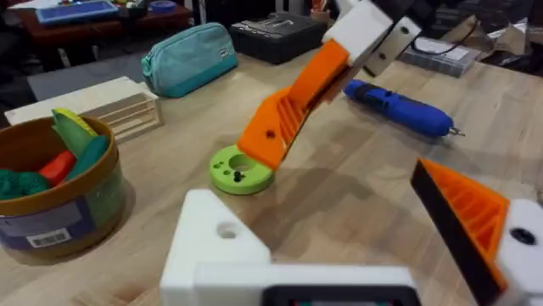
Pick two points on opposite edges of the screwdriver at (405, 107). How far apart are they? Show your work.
Physical size ≈ 4.5 cm
Edges: (399, 123), (410, 98)
Size in the image = √((410 - 399)² + (123 - 98)²) = 27 px
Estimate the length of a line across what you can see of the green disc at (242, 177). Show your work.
Physical size ≈ 8.2 cm
Edges: (213, 157), (261, 190)
Size in the image = √((261 - 213)² + (190 - 157)²) = 58 px
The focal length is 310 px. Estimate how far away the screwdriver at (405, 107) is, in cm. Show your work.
Depth = focal length × physical size / size in the image = 310 × 4.5 / 27 = 51.7 cm
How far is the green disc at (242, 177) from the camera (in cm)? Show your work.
Depth = focal length × physical size / size in the image = 310 × 8.2 / 58 = 43.8 cm
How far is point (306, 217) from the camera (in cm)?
37.5
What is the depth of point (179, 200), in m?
0.39
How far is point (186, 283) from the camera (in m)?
0.09
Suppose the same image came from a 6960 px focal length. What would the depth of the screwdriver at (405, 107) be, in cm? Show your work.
Depth = focal length × physical size / size in the image = 6960 × 4.5 / 27 = 1160.0 cm
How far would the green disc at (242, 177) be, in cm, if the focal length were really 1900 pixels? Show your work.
Depth = focal length × physical size / size in the image = 1900 × 8.2 / 58 = 268.6 cm
